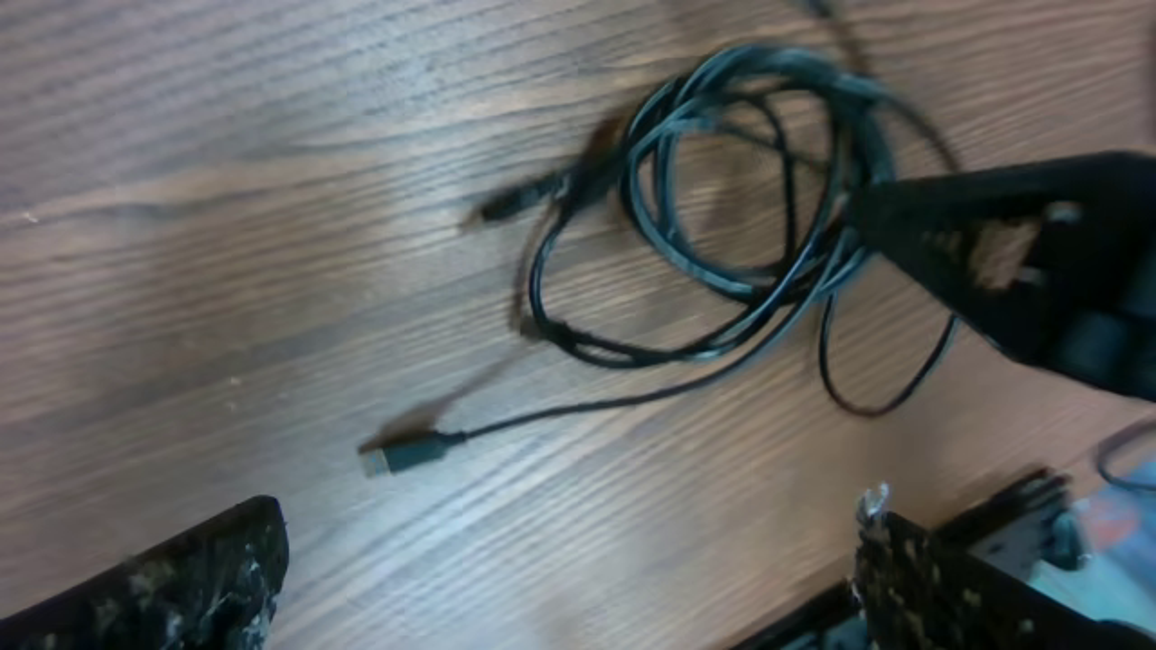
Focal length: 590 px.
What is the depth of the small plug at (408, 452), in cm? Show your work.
Physical span ≈ 4.8 cm
Edges: (363, 467), (463, 435)
Span in pixels = √((463 - 363)² + (467 - 435)²) = 105 px
Depth = focal length × physical span / span in pixels = 590 × 4.8 / 105 = 27.0 cm
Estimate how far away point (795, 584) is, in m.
0.400
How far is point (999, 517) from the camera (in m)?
0.439
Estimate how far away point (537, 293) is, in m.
0.281
